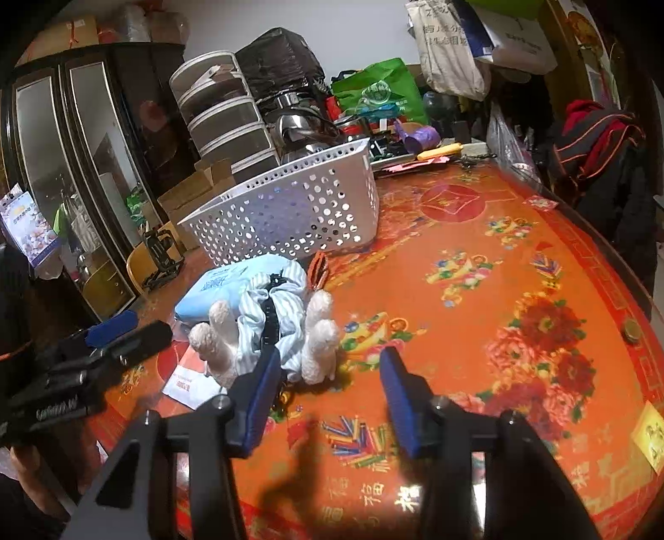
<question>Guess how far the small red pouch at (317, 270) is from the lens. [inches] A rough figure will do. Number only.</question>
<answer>11</answer>
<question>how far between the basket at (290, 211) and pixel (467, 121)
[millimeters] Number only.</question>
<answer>1042</answer>
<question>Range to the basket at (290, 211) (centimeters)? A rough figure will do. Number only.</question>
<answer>30</answer>
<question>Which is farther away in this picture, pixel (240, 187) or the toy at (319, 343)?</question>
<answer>pixel (240, 187)</answer>
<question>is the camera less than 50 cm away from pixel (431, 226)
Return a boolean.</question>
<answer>true</answer>
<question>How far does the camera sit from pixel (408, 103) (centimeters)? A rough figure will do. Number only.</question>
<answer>92</answer>
